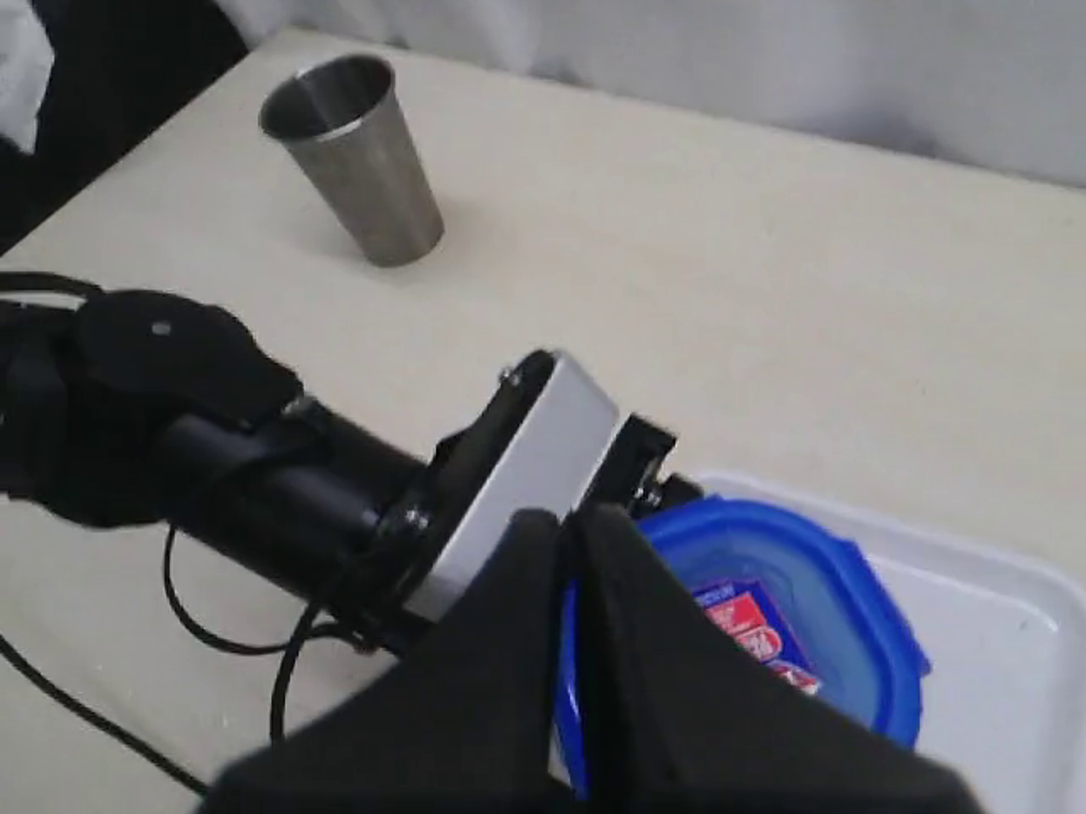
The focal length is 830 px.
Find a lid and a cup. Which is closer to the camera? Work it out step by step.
Lid: at (813, 594), depth ≈ 21.4 cm
Cup: at (360, 156), depth ≈ 51.6 cm
Depths: 21.4 < 51.6
Closer to the camera: lid
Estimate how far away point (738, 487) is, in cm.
42.0
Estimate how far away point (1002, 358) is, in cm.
43.7
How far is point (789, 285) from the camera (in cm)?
50.1
